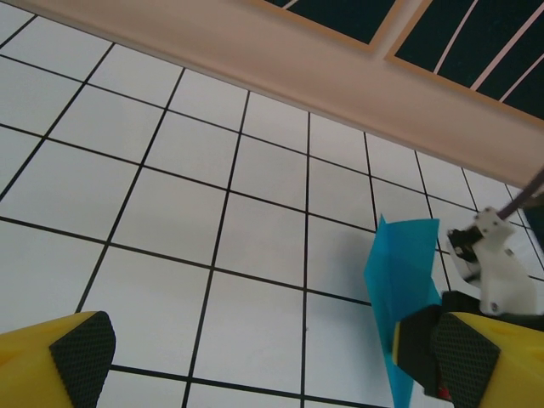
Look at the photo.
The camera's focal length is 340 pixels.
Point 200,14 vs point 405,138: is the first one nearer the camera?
Yes.
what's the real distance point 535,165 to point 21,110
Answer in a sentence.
They're about 81.8 cm apart.
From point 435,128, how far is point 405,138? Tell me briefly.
5.5 cm
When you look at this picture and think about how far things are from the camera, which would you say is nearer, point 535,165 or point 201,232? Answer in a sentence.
Point 201,232 is nearer.
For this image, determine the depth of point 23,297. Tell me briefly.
Close to 26.2 cm.
